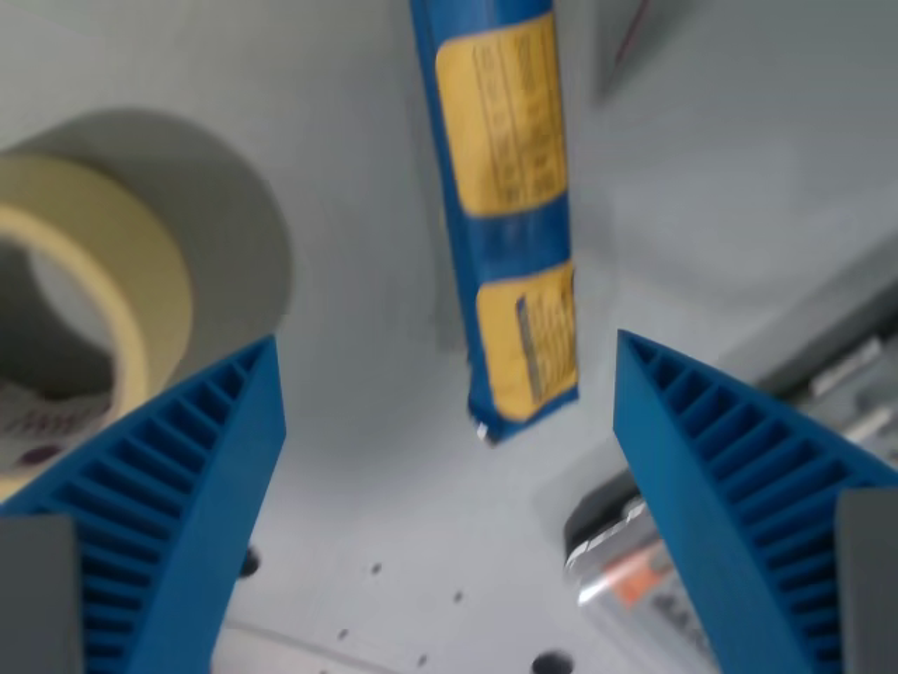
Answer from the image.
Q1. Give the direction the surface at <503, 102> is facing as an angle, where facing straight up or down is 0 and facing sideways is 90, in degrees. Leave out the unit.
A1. 6

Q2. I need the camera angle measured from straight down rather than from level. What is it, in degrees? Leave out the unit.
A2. 24

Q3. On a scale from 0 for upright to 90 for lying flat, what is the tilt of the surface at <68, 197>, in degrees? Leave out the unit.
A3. 0

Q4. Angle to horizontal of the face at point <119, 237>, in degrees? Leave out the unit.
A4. 90

